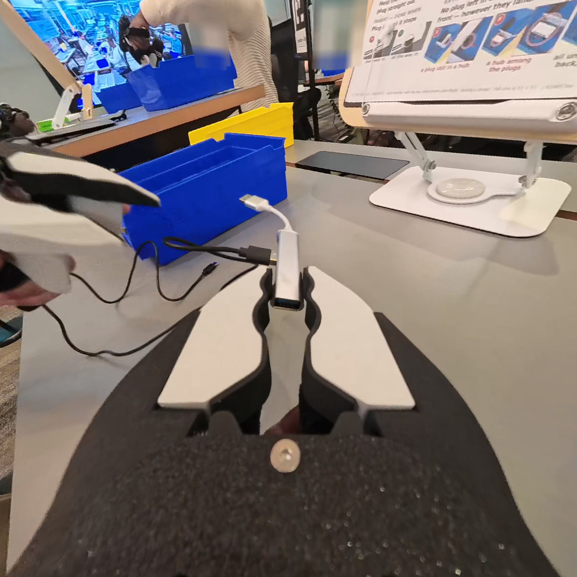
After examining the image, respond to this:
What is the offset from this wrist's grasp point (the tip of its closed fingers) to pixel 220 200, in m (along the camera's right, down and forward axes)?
(-0.107, -0.130, 0.242)

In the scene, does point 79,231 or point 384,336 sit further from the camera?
point 79,231

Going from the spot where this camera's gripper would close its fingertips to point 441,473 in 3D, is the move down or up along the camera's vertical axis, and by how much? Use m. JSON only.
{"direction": "down", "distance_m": 0.045}

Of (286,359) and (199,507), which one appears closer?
(199,507)

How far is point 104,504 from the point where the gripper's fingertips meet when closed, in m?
0.12

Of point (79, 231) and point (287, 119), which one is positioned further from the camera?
point (287, 119)

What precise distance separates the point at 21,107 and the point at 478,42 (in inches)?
170.74

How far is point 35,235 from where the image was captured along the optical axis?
125 millimetres

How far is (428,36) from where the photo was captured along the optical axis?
26.1 centimetres

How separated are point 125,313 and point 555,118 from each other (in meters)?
0.47

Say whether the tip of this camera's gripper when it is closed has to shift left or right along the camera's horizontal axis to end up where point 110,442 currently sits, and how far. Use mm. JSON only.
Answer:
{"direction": "left", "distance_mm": 40}

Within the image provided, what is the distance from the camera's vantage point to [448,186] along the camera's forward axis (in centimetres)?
37.2

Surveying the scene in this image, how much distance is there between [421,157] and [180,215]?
392 mm

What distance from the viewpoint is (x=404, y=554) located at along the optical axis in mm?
38

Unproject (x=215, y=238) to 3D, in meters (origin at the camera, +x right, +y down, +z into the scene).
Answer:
(-0.126, -0.086, 0.417)

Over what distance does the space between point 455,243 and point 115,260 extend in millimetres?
521

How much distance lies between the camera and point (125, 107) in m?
1.28

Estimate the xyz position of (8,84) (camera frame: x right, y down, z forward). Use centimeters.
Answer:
(-297.2, -216.7, 257.3)

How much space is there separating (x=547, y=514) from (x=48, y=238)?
0.999 ft

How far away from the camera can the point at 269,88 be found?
115.4 centimetres

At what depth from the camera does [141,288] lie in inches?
13.83

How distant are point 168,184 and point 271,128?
13.52 inches

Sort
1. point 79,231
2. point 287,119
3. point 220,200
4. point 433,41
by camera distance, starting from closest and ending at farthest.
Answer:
point 79,231 → point 433,41 → point 220,200 → point 287,119

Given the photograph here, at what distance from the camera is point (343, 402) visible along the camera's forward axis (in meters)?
0.07

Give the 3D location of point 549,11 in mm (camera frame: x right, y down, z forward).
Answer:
(211, -224, 195)

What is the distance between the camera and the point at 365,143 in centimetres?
255.3

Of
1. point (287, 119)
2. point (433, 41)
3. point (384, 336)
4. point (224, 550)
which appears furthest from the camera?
point (287, 119)
